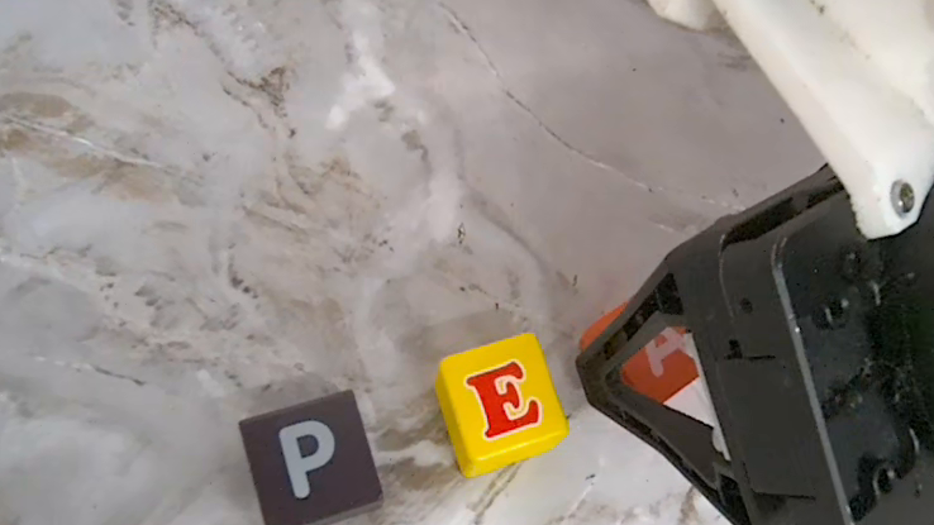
### The block near 499,399 — how wide is it in reality, in cm? No need to be exact.
approx. 3 cm

### The block near 499,399 — depth, in cm? No need to be exact.
approx. 23 cm

